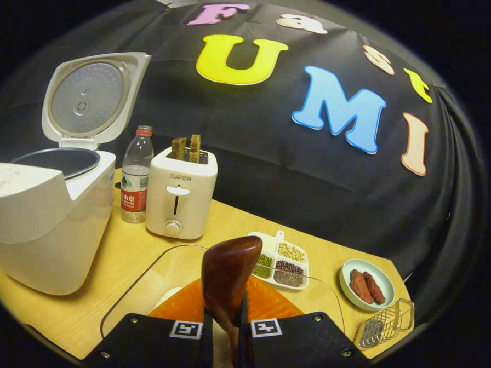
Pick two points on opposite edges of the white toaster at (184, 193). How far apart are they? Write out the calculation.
True size ≈ 11.2 cm
Edge pixels: (148, 187), (212, 198)
Size in the image = √((212 − 148)² + (198 − 187)²) = 65 px
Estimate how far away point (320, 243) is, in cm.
46.7
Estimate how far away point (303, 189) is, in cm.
56.1
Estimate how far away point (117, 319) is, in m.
0.146
